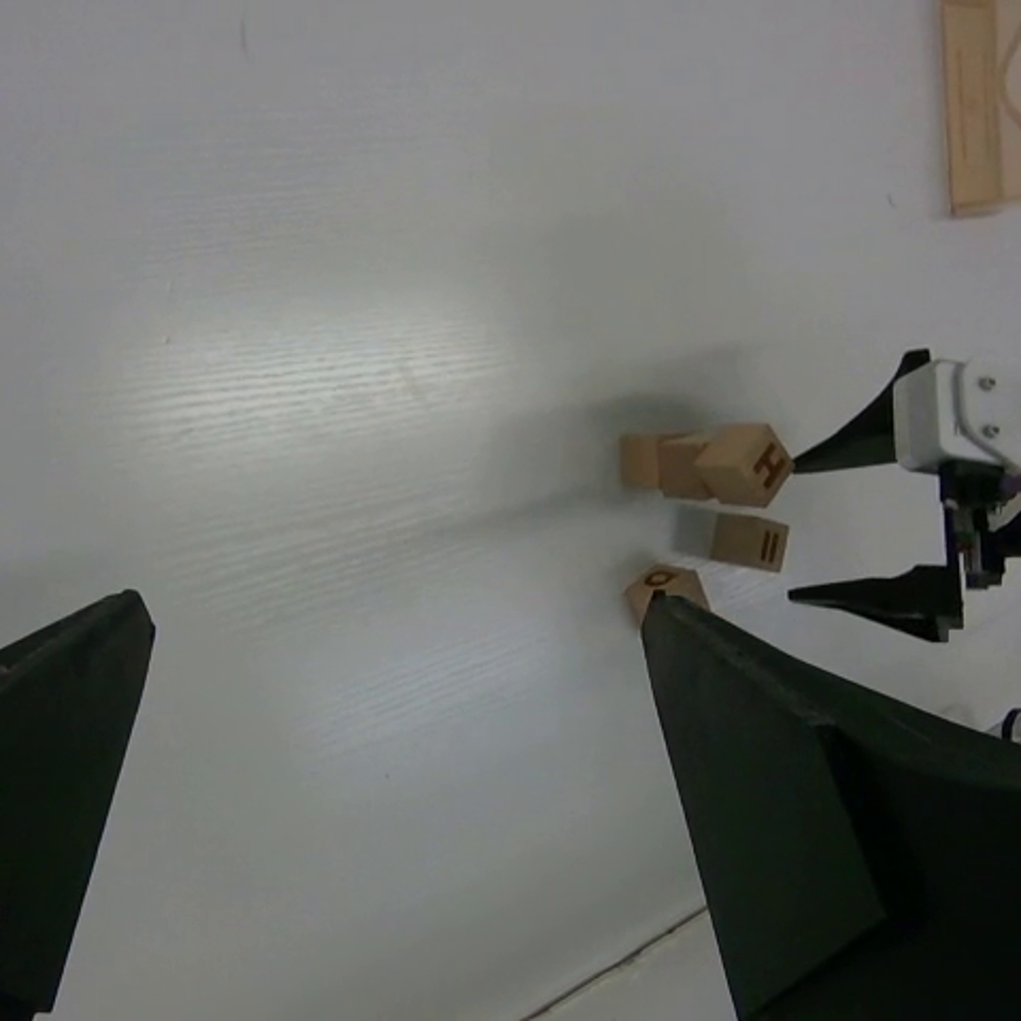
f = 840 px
Does moving the small wood block at (745, 466) to the image centre require decreasing its x-coordinate?
Answer: yes
If this picture were projected onto a screen, which side would the plain wooden cube at (668, 579) be on for the audience in front: right or left?
Answer: right
Does the small wood block at (745, 466) come before or after the image centre in a left-to-right scan?
Answer: after
